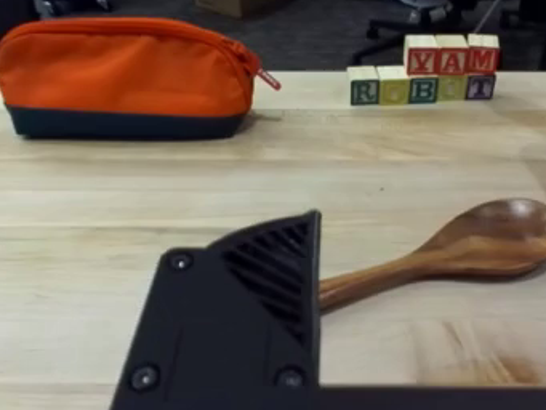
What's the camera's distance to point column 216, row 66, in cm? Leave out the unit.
52.5
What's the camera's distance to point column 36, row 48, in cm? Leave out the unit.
53.7
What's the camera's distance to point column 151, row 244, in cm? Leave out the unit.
44.2
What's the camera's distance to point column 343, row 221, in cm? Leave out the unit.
44.9
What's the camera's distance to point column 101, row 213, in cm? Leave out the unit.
47.3
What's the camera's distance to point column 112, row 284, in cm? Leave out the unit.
41.2
